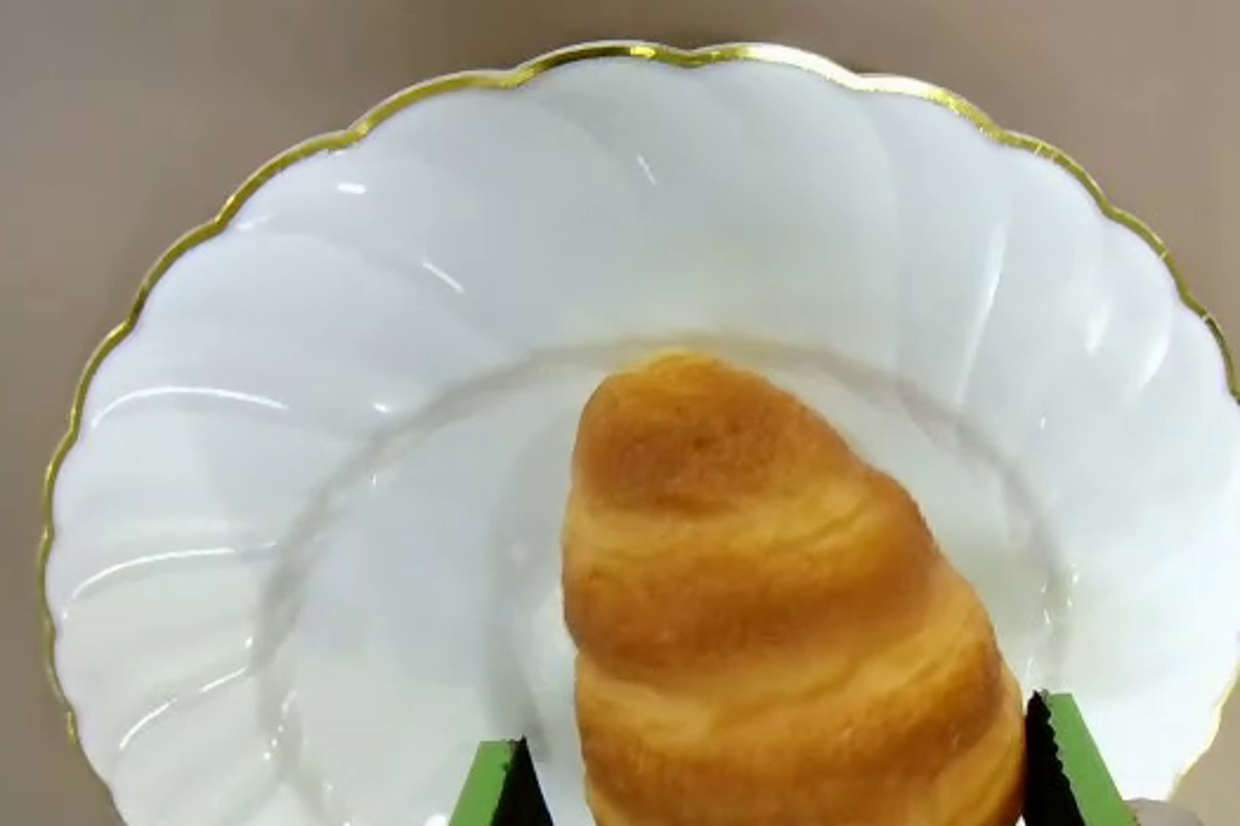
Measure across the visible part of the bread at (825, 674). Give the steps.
Actual size ≈ 6.2 cm
Edge pixels: (575, 702), (1002, 655)
Size in pixels = sqrt((1002 - 575)^2 + (702 - 655)^2) = 430 px
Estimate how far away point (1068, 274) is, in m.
0.106
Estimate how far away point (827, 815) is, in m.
0.105
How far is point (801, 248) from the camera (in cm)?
10.4
